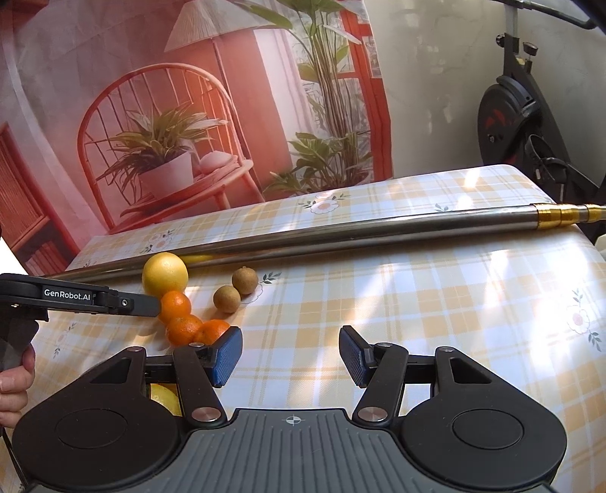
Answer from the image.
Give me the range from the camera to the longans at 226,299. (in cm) About 26.5 cm.
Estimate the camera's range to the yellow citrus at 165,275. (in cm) About 28.4 cm.
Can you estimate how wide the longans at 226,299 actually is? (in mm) About 28 mm.
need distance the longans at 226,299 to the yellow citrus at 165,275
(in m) About 0.079 m.
